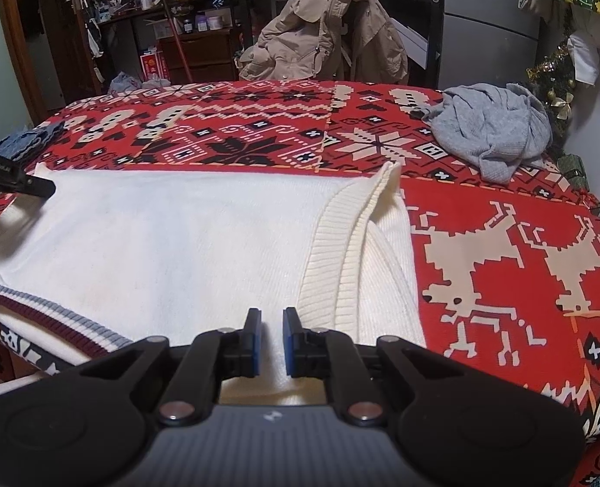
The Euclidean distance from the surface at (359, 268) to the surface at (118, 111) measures 54 cm.
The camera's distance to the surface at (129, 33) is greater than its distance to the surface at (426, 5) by 74 cm.
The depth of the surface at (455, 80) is 126 cm.
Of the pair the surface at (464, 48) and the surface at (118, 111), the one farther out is the surface at (464, 48).
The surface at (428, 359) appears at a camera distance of 8 cm.
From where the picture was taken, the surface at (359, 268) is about 19 cm away.
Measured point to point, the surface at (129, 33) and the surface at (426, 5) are 213 cm apart.
